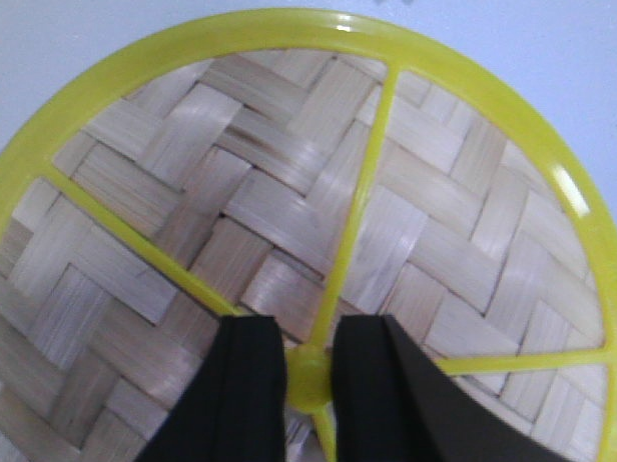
From this vantage point, how far off is point (136, 420) in centimeters? Answer in JSON. -> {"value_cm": 12.6}
Does point (599, 216) appear closer to the camera than point (82, 340) in this picture? Answer in JSON. -> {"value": false}
I'm wondering how far point (599, 216) is from point (41, 135). Answer in centimeters. Answer in JSON. -> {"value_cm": 18.2}
Please tell me the depth of point (378, 70) as seen from the camera. Answer in centimeters. Answer in JSON. -> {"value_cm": 16.6}
Point (82, 340) to point (378, 70), how far in centimeters? Answer in JSON. -> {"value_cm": 12.3}
Give the 3D distance separating point (321, 165) and point (14, 118). Answer in centimeters. Answer in JSON. -> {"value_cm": 24.3}
What's the camera's distance to point (321, 165) in centimeters? Answer in JSON. -> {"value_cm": 15.0}
